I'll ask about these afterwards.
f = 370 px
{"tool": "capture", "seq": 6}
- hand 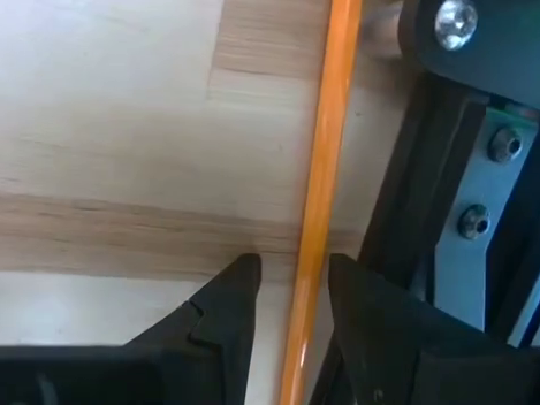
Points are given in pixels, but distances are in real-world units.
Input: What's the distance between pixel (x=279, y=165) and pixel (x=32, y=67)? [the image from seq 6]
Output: 6.0 centimetres.
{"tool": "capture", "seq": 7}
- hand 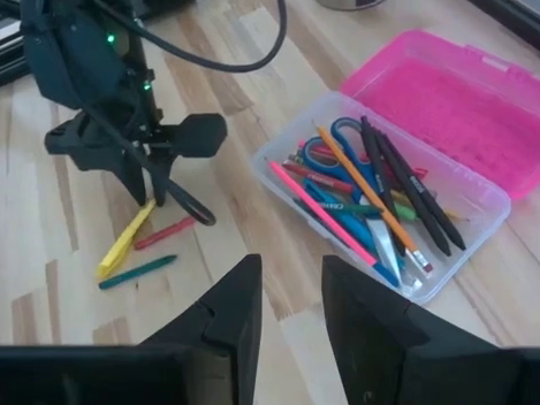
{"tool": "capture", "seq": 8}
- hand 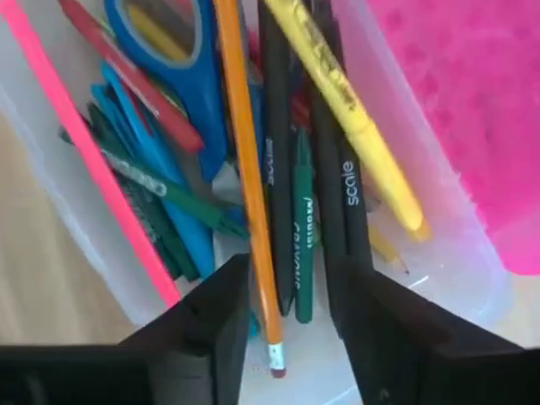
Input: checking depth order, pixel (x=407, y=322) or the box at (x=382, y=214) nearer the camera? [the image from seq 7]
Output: Pixel (x=407, y=322).
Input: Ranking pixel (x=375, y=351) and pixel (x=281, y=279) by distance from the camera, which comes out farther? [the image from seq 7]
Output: Pixel (x=281, y=279).
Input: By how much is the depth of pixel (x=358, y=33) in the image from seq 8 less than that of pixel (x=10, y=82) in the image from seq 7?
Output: 47.1 centimetres.
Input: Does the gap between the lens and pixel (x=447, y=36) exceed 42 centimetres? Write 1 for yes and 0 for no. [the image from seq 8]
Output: 0
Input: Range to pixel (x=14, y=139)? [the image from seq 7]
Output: 53.9 centimetres.
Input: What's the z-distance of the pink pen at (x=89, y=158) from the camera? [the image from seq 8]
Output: 14.1 centimetres.
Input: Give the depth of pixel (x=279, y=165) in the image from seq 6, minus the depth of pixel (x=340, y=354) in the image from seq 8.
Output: -7.2 centimetres.
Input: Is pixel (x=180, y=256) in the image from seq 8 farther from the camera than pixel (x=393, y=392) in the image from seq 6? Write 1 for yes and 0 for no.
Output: 1
